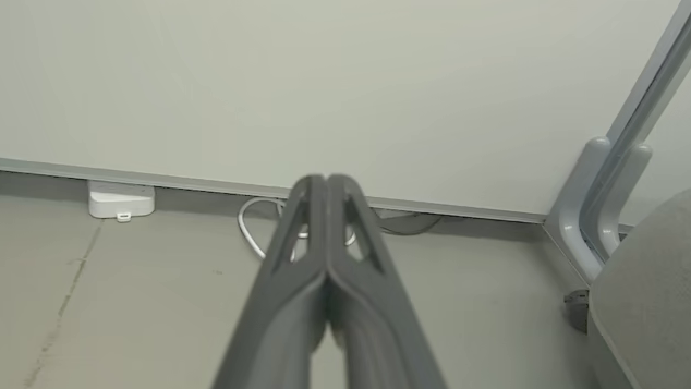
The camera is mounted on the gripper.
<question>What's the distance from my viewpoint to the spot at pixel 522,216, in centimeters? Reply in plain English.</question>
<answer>The spot at pixel 522,216 appears at a camera distance of 92.5 centimeters.</answer>
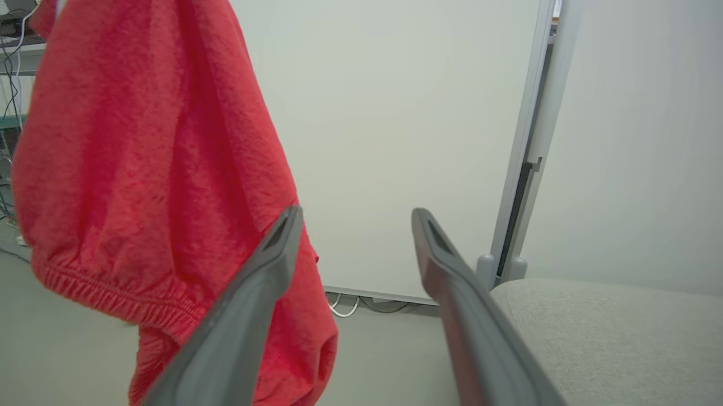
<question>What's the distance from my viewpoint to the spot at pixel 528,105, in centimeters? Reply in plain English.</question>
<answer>The spot at pixel 528,105 appears at a camera distance of 58.9 centimeters.</answer>
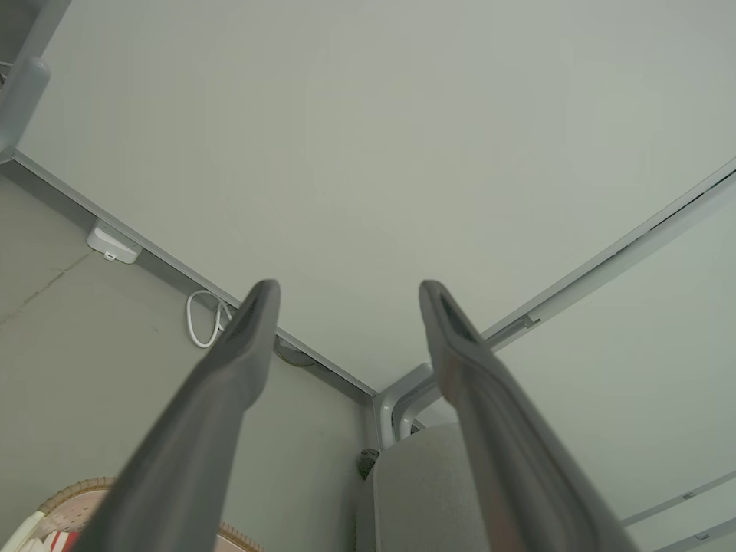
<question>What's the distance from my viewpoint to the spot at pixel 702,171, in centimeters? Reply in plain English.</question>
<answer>The spot at pixel 702,171 appears at a camera distance of 68.9 centimeters.</answer>
